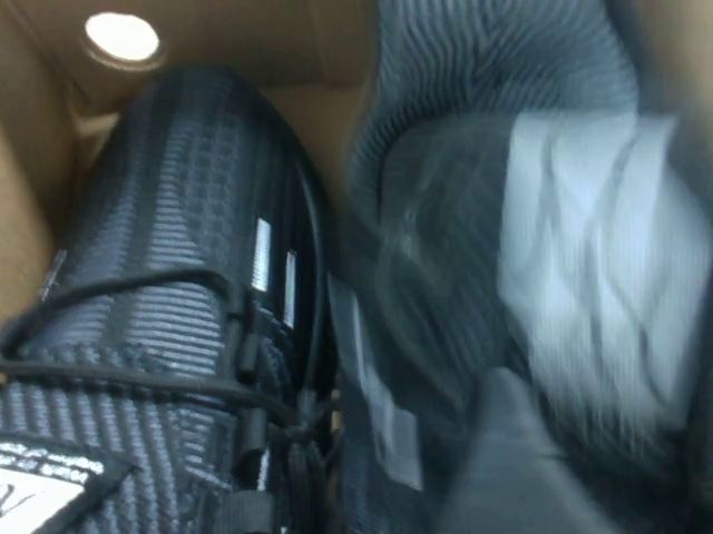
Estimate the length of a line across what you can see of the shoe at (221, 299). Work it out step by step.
True size: about 8.1 cm
Edge pixels: (41, 299), (324, 299)
Apparent size = 324 - 41 = 283 px
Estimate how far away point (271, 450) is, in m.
0.164
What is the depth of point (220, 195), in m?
0.204
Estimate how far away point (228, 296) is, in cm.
18.4
